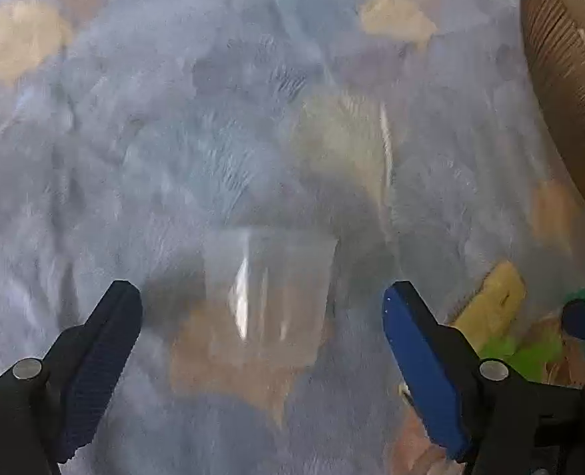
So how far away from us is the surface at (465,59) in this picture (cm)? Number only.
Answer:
20.8
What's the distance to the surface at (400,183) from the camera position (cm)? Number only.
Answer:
16.8
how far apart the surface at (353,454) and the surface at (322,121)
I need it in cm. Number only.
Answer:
13.0
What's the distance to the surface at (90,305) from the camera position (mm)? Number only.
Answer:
115
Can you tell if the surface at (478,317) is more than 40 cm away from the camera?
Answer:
No.
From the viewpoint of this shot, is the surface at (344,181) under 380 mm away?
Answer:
Yes.
